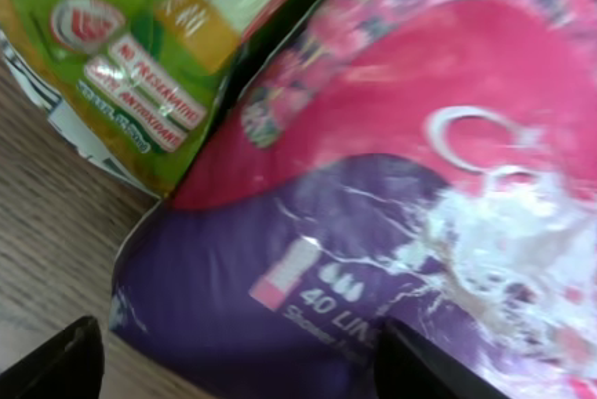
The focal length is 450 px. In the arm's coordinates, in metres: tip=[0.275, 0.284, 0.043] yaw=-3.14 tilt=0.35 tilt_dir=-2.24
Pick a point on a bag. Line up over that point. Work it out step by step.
Bag: at (432, 187)
Where the gripper would land: (236, 343)
Offset right in the image ~ 0.035 m
Offset up in the image ~ 0.034 m
Image right, in the arm's axes = (cos(yaw), sin(yaw)) = (cos(-3.14), sin(-3.14)) = (-1.000, -0.002)
Image up, in the arm's axes = (-sin(yaw), cos(yaw)) = (0.002, -1.000)
Move = offset right * image right + offset up * image up = 0.035 * (-1.000, -0.002) + 0.034 * (0.002, -1.000) = (-0.035, -0.034) m
Target = tip + move = (0.275, 0.284) + (-0.035, -0.034) = (0.240, 0.250) m
Length of the move = sqrt((-0.035)**2 + (-0.034)**2) = 0.049 m
Lined up to begin with (within 0.02 m)? 0.049 >= 0.02, so no
